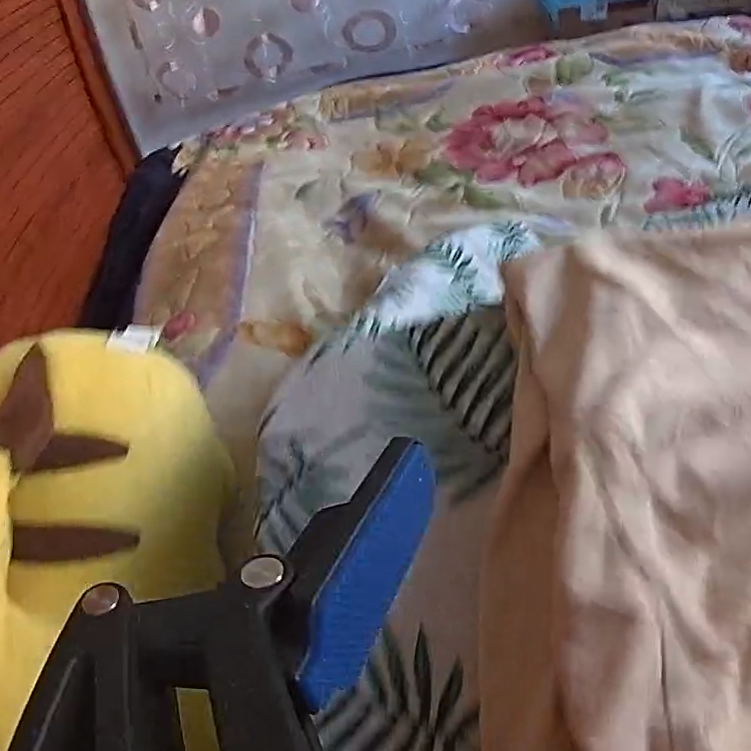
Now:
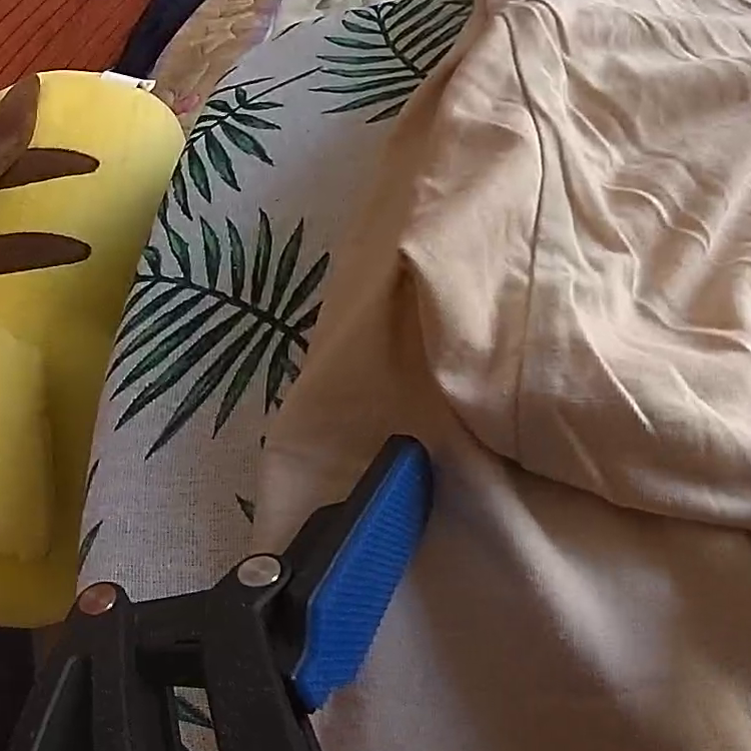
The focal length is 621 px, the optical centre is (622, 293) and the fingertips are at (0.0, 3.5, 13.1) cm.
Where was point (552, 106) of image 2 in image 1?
[648, 547]
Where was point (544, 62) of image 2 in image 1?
[629, 494]
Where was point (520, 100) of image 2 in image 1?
[623, 559]
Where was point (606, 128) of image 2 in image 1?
[691, 546]
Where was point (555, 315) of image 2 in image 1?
[694, 750]
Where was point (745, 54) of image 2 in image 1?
out of view
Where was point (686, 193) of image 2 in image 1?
out of view
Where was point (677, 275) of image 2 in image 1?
out of view
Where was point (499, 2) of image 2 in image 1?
[558, 391]
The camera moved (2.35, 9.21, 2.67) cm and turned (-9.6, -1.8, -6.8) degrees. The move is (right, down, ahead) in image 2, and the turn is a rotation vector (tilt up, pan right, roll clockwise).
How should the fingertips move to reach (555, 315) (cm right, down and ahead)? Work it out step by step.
Match in image 1: (694, 750)
Lens distortion: too large to triangulate
Estimated depth ≈ 12.1 cm
Right of the camera = (x − centre x) × depth ÷ focal length = (555 − 622) × 12.1 ÷ 621 = -1.3 cm
Down from the camera = (y − centre y) × depth ÷ focal length = (315 − 293) × 12.1 ÷ 621 = 0.4 cm
From the fingertips = (right, down, depth) − fingertips = (-1.3, 0.4, 12.1) − (0.0, 3.5, 13.1) = (-1.3, -3.1, -1.0) cm
If I closed now, would that point be between the fingertips? no
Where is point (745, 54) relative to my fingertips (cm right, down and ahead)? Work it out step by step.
Match in image 1: out of view, so can't triangulate
Estimated depth ≈ 18.2 cm
Right of the camera ≈ 3.9 cm
Down from the camera ≈ -7.5 cm
From the fingertips = (right, down, depth) − fingertips = (3.9, -7.5, 18.2) − (0.0, 3.5, 13.1) = (3.9, -11.0, 5.1) cm
If I closed now, would that point be between the fingertips? no
